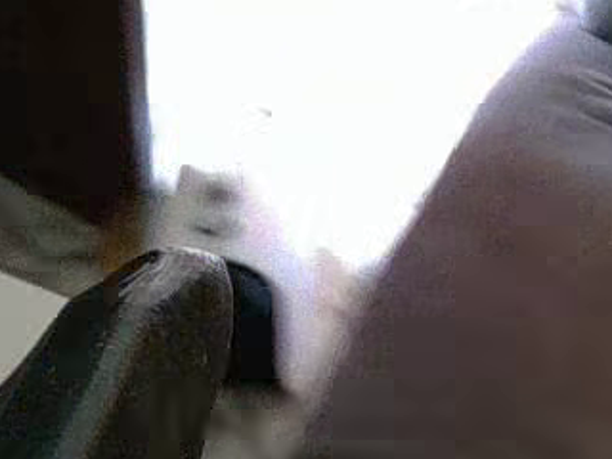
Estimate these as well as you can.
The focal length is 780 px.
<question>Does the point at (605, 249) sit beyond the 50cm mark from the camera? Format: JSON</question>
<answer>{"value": false}</answer>
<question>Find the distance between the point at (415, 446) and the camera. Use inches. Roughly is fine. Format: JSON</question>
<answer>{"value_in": 12}</answer>
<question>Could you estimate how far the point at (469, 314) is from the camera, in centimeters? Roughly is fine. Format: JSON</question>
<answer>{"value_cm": 36}</answer>
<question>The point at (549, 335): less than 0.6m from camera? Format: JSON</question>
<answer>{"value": true}</answer>
